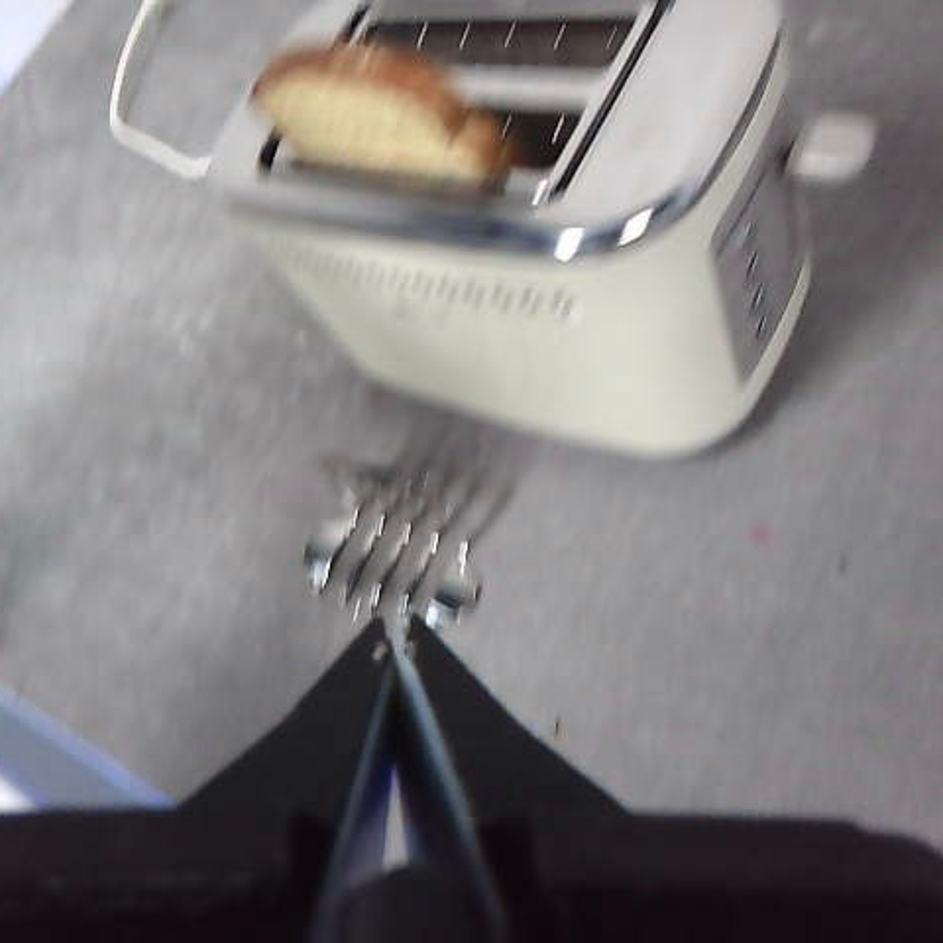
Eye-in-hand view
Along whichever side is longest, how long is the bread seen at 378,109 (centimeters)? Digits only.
10.6
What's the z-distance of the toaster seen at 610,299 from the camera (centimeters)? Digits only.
33.8
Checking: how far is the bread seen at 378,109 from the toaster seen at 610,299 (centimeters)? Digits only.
11.6
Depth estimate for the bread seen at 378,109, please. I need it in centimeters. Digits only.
34.4
